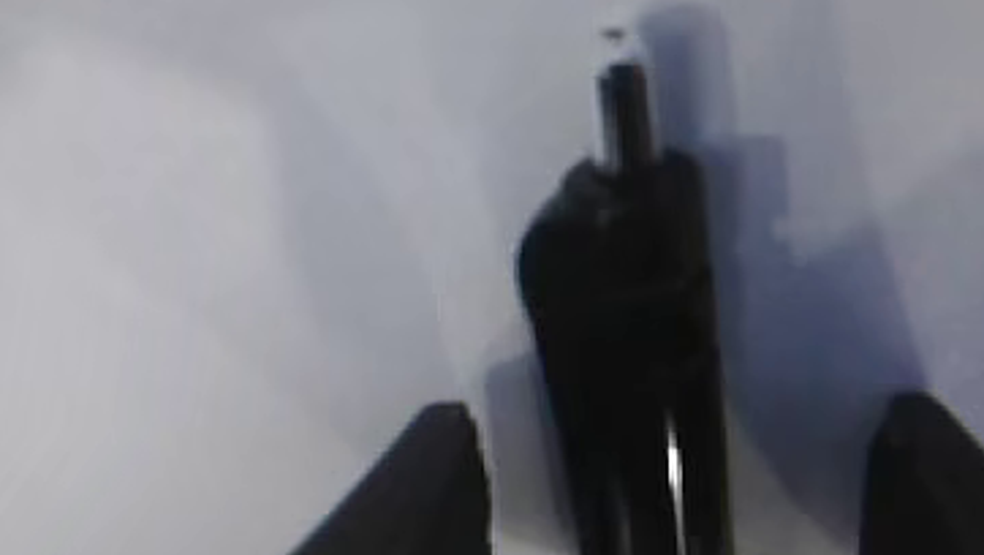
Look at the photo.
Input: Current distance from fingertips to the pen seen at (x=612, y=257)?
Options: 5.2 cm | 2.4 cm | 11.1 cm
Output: 2.4 cm
